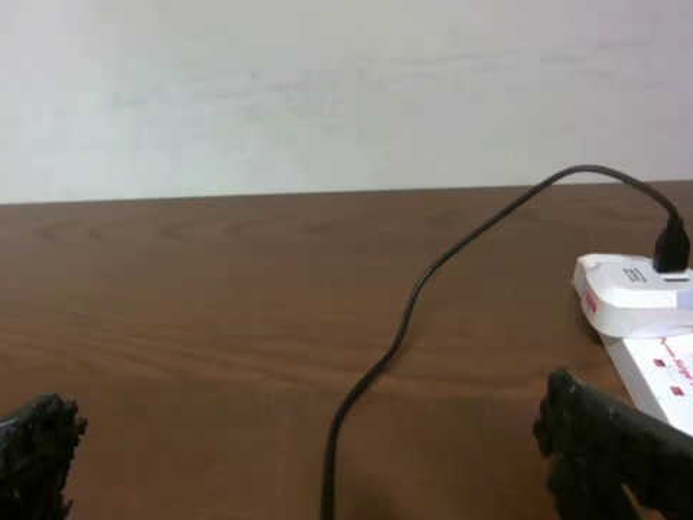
Does a leftward nudge carry the white adapter at (628, 282) away from the centre or toward the centre of the image?
Toward the centre.
Counting pixel columns from the left edge, does the white adapter at (628, 282) come before the middle column?
No.
